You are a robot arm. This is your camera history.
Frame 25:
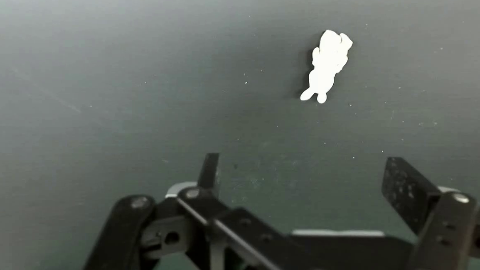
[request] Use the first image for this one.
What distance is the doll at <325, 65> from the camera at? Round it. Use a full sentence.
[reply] Measured from the camera, the doll at <325, 65> is 16 inches away.
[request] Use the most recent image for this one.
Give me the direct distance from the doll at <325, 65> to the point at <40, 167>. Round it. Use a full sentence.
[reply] In the real scene, the doll at <325, 65> and the point at <40, 167> are separated by 20 inches, point to point.
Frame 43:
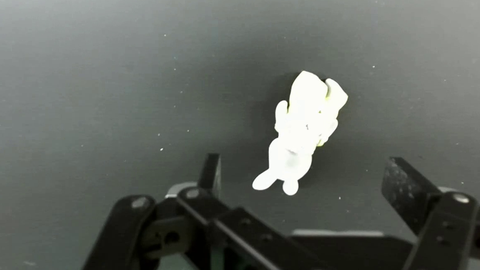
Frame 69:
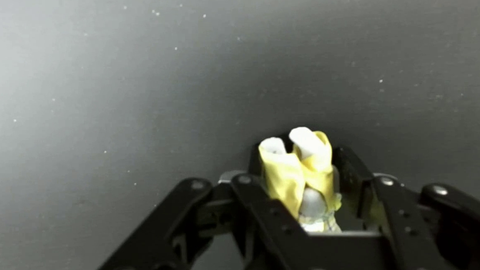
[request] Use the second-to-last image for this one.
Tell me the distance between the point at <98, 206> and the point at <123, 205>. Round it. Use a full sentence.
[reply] The actual distance between the point at <98, 206> and the point at <123, 205> is close to 8 inches.
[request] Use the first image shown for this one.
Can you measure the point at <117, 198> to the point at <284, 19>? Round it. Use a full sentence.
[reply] The point at <117, 198> and the point at <284, 19> sit about 16 inches from each other.
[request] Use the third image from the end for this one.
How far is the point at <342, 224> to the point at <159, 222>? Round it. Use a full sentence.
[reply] Between the point at <342, 224> and the point at <159, 222>, the distance is 21 inches.
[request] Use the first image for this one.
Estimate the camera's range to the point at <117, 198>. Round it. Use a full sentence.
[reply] Looking through the camera, the point at <117, 198> is about 22 inches away.
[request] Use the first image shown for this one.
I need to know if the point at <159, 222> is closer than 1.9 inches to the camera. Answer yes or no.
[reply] No
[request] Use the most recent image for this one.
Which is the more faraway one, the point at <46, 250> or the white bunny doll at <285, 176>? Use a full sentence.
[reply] When the point at <46, 250> and the white bunny doll at <285, 176> are compared by camera distance, the farther is the point at <46, 250>.
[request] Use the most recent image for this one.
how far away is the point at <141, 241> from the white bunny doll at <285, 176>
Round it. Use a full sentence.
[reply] From the white bunny doll at <285, 176> to the point at <141, 241> it is 3 inches.
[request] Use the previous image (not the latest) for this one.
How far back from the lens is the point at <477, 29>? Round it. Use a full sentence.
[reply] Along the camera's viewing axis, the point at <477, 29> is 8 inches out.
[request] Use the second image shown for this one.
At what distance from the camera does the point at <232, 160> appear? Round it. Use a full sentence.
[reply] As far as I can tell, the point at <232, 160> is 10 inches from the camera.
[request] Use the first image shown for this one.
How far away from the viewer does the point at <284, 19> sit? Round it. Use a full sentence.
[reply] The point at <284, 19> has a depth from the camera of 15 inches.
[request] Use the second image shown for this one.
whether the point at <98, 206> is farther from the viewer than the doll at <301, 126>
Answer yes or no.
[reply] Yes
